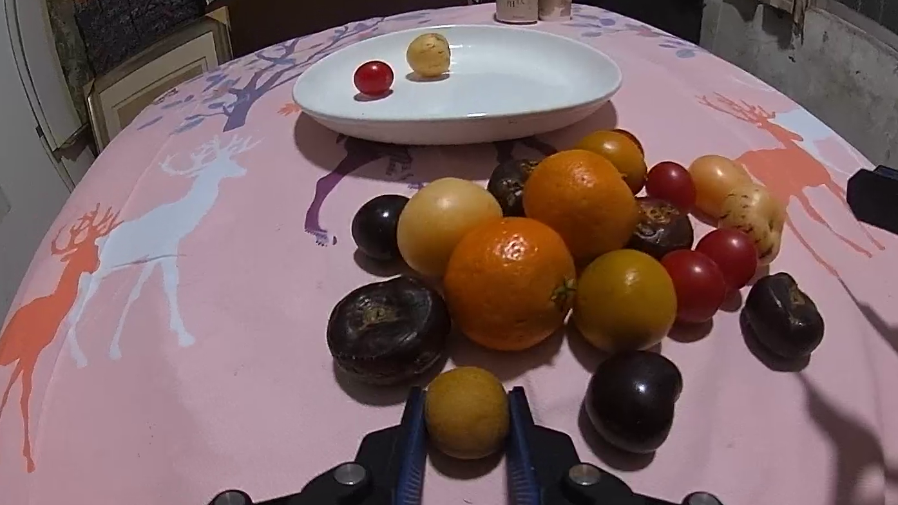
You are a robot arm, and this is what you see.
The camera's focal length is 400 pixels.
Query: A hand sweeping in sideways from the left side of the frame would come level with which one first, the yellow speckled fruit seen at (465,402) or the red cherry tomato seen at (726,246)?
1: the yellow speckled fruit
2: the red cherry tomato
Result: 1
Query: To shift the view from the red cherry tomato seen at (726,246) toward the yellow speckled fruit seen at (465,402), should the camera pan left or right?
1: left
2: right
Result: 1
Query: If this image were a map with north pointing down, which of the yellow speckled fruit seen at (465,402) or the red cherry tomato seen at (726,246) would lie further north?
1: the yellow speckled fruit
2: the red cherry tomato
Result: 1
